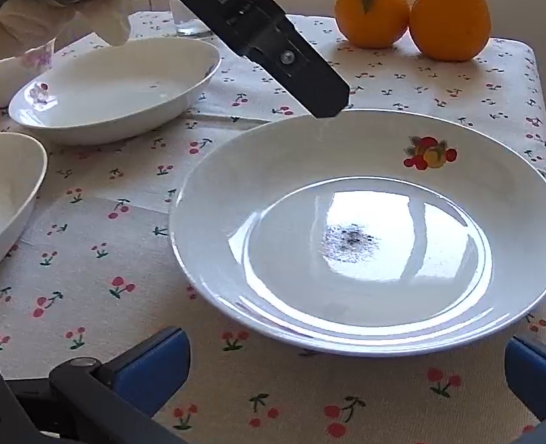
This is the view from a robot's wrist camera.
From the viewpoint of this shot, is the surface at 530,259 under 30cm away?
A. No
B. Yes
=> B.
From the viewpoint of this shot, is the surface at 143,416 under 4.5cm away?
A. Yes
B. No
=> B.
From the viewpoint of this shot, is the surface at 308,37 under 20cm away?
A. Yes
B. No
=> B.
From the viewpoint of this shot, is the surface at 310,122 under 10cm away?
A. No
B. Yes
=> A.
